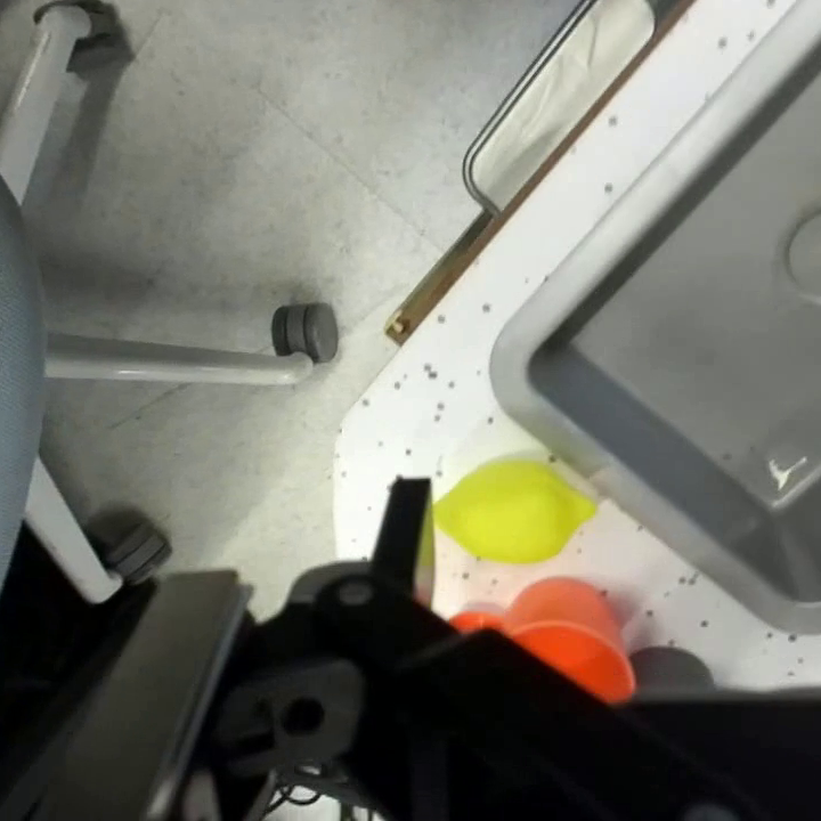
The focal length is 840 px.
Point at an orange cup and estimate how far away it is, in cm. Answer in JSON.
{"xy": [560, 623], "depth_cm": 30.6}
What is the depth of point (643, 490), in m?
0.325
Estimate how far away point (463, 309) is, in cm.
30.8
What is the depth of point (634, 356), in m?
0.361
